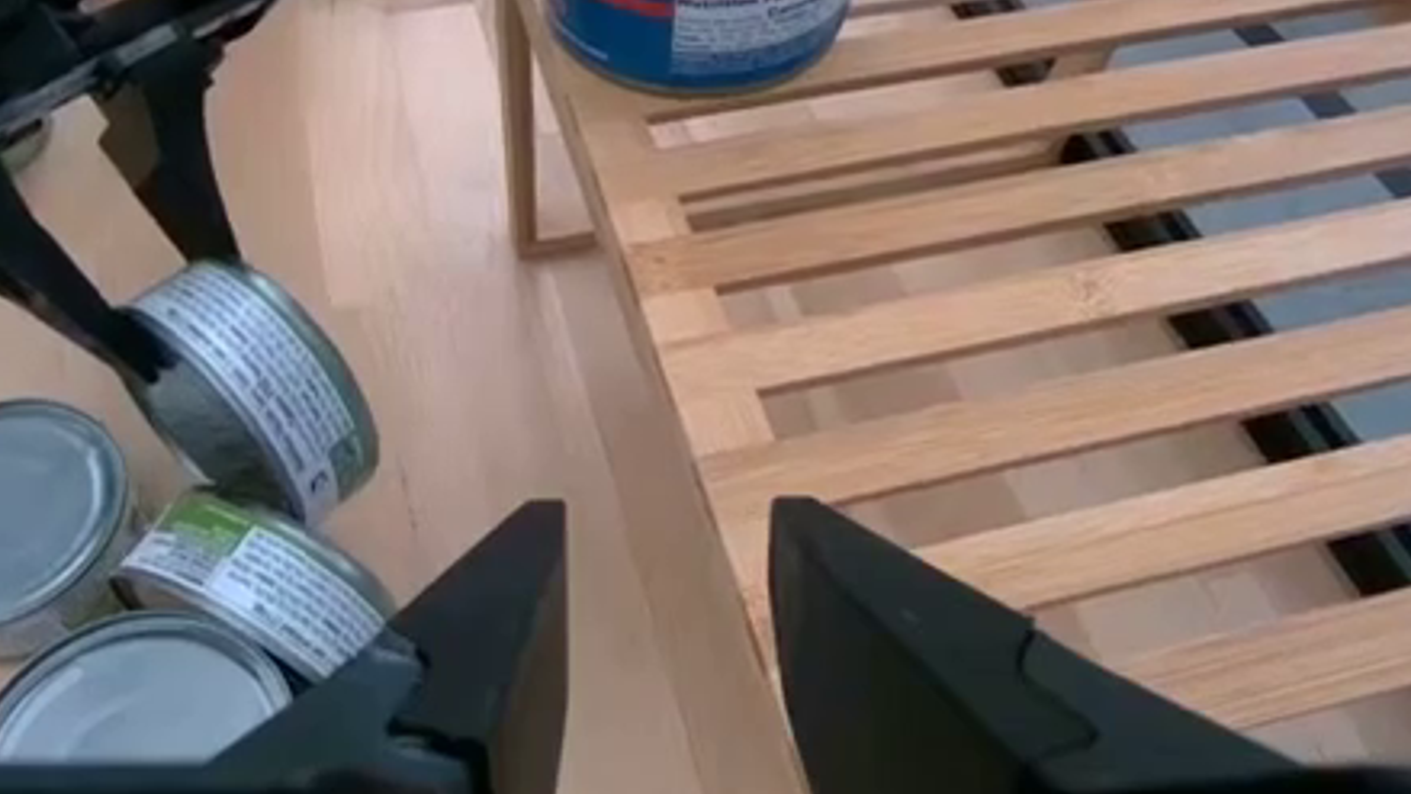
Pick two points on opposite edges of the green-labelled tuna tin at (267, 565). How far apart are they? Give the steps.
Actual size ≈ 3.3 cm
Edge pixels: (238, 632), (288, 517)
Size in pixels = sqrt((288 - 238)^2 + (632 - 517)^2) = 125 px
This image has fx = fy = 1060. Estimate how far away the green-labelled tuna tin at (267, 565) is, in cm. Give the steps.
Distance = focal length * actual size / size in pixels = 1060 * 3.3 / 125 = 28.0 cm
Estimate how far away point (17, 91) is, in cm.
26.6
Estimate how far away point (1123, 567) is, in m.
0.187
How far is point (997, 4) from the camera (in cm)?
28.5
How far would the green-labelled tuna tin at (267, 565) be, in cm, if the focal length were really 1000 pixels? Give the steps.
Distance = focal length * actual size / size in pixels = 1000 * 3.3 / 125 = 26.4 cm
